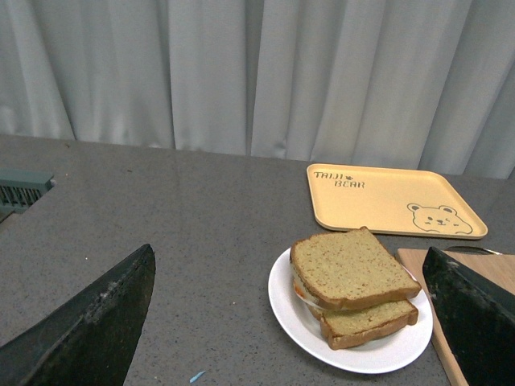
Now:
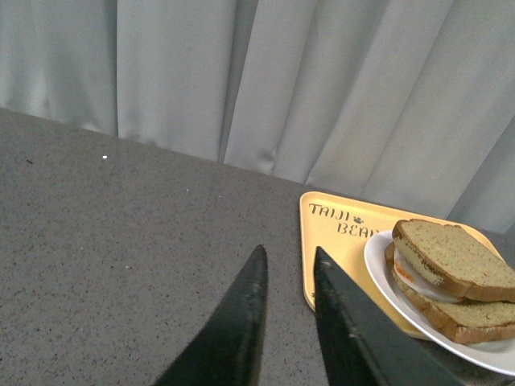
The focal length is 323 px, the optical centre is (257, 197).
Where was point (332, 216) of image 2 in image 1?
[330, 177]
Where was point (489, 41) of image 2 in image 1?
[410, 46]
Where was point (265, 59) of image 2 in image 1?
[269, 81]
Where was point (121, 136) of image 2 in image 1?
[177, 148]
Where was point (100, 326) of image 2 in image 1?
[204, 243]
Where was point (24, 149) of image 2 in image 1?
[122, 165]
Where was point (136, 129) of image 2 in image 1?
[187, 142]
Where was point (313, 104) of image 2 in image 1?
[305, 104]
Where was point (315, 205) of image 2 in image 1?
[317, 172]
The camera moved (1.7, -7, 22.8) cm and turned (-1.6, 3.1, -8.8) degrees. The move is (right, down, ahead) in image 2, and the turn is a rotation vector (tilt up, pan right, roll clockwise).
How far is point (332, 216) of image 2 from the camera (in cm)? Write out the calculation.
Match in image 1: (330, 177)
Lens distortion: small
With the camera's turn undone = (330, 177) rotated by (1.6, -3.1, 8.8) degrees = (315, 178)
Parallax in y = 178 - 216 = -38 px
Pixels from centre = 178 - 197 = -19 px
Depth = (focal length * move down - pixels from centre * move ahead) / parallax = (323 * (-7) - (-19) * 22.8) / (-38) = (-2261 - (-433.2)) / (-38) = -1827.8 / (-38) = 48.1 cm
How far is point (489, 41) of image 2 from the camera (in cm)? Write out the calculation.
Match in image 1: (410, 46)
Lens distortion: small
With the camera's turn undone = (410, 46) rotated by (1.6, -3.1, 8.8) degrees = (412, 63)
Parallax in x = 412 - 489 = -77 px
Pixels from centre = 412 - 257 = 155 px
Depth = (focal length * move right - pixels from centre * move ahead) / parallax = (323 * 1.7 - 155 * 22.8) / (-77) = (549.1 - 3534) / (-77) = -2984.9 / (-77) = 38.8 cm
